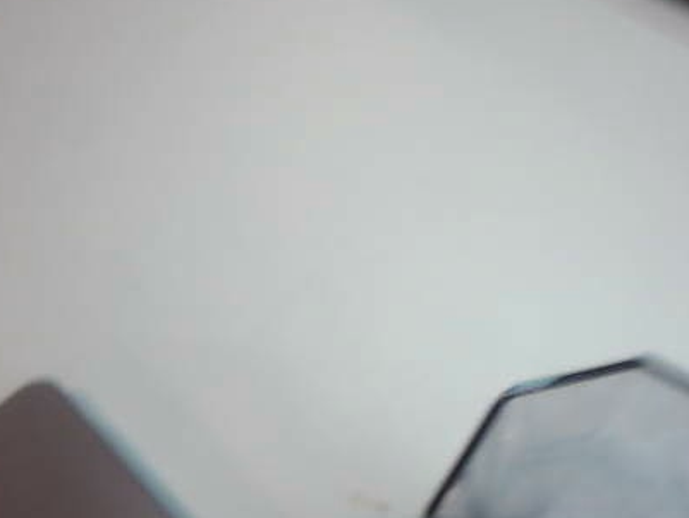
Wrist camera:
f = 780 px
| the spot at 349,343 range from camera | 29.3 cm |
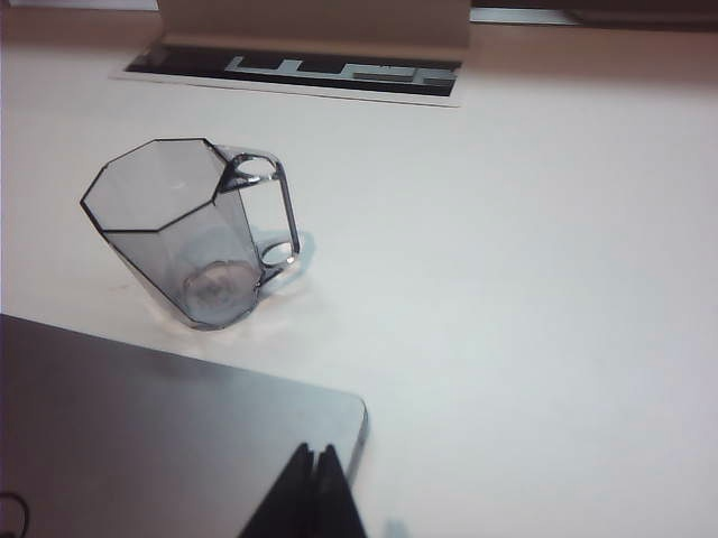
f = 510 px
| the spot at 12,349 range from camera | 31.9 cm |
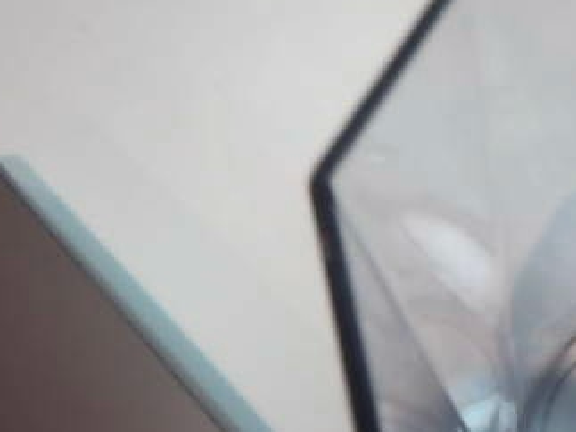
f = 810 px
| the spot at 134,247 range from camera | 22.5 cm |
